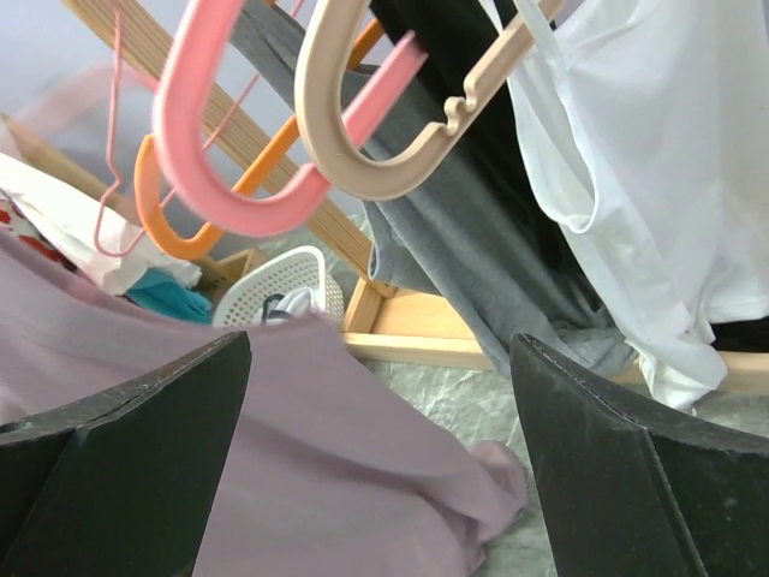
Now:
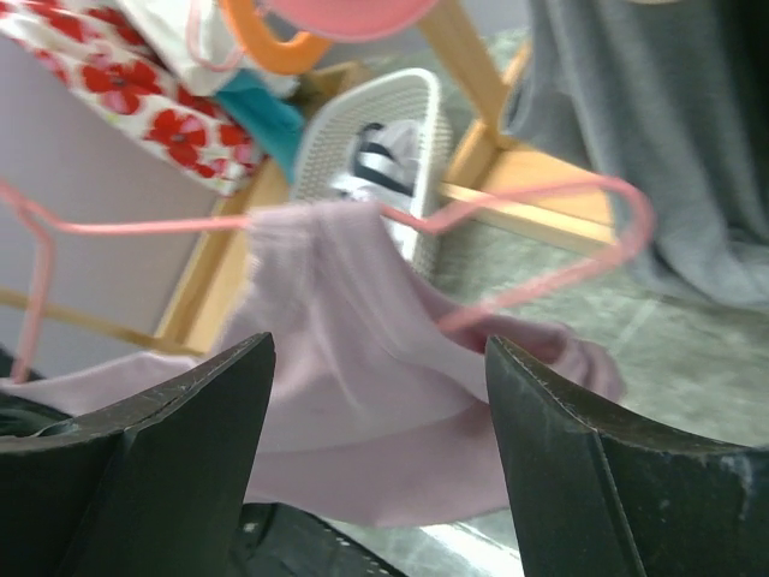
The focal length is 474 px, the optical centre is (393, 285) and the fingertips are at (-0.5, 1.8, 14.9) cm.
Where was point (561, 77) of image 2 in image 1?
[396, 236]
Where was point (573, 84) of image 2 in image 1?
[402, 239]
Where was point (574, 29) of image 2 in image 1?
[392, 206]
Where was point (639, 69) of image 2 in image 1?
[442, 224]
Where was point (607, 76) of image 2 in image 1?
[425, 231]
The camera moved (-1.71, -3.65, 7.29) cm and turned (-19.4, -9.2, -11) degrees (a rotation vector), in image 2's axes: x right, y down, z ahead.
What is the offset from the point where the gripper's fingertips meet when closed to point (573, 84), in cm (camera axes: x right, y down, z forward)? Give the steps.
Match in image 1: (402, 239)
Lens distortion: small
Corrected for the turn = (402, 239) rotated by (19.4, 9.2, 11) degrees = (510, 74)
Parallax in x = 510 - 573 = -63 px
Pixels from centre = 510 - 393 = 117 px
Depth = (focal length * move right - pixels from centre * move ahead) / parallax = (474 * (-1.71) - 117 * 7.29) / (-63) = (-810.54 - 852.93) / (-63) = -1663.47 / (-63) = 26.4 cm
Right of the camera ≈ 10.1 cm
Down from the camera ≈ -11.3 cm
Offset = (right, down, depth) - fingertips = (10.1, -11.3, 26.4) - (-0.5, 1.8, 14.9) = (10.6, -13.1, 11.5) cm
Would closing now pinch that exact spot? no
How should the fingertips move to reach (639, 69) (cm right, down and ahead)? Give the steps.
Match in image 1: (442, 224)
Lens distortion: small
Corrected for the turn = (442, 224) rotated by (19.4, 9.2, 11) degrees = (560, 62)
Parallax in x = 560 - 639 = -79 px
Pixels from centre = 560 - 393 = 167 px
Depth = (focal length * move right - pixels from centre * move ahead) / parallax = (474 * (-1.71) - 167 * 7.29) / (-79) = (-810.54 - 1217.43) / (-79) = -2027.97 / (-79) = 25.7 cm
Right of the camera ≈ 13.6 cm
Down from the camera ≈ -11.9 cm
Offset = (right, down, depth) - fingertips = (13.6, -11.9, 25.7) - (-0.5, 1.8, 14.9) = (14.1, -13.7, 10.8) cm
Would closing now pinch that exact spot? no
